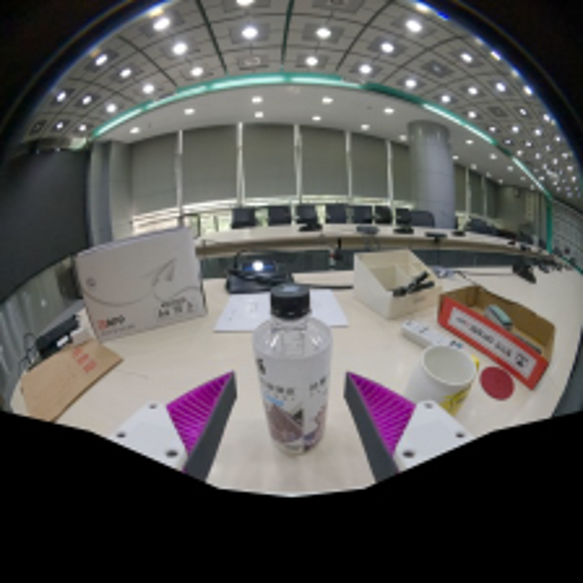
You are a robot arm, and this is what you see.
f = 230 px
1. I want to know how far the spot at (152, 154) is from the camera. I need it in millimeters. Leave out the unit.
3731
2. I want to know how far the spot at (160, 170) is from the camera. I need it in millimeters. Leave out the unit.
3943
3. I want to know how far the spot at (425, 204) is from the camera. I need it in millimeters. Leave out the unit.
3721
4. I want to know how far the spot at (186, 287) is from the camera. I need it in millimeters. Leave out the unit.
495
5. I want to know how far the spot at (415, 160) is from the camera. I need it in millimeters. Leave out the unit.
3600
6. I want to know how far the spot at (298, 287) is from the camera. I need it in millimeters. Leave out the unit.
178
